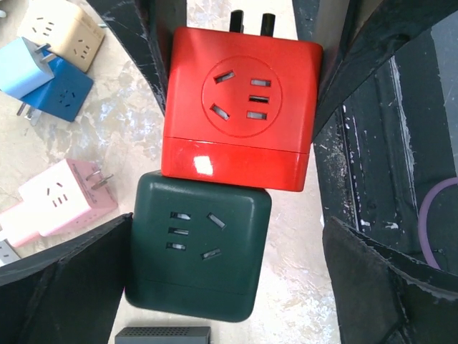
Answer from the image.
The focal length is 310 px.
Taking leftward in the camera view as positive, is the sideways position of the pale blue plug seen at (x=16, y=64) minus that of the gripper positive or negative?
positive

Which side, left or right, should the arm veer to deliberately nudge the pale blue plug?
left

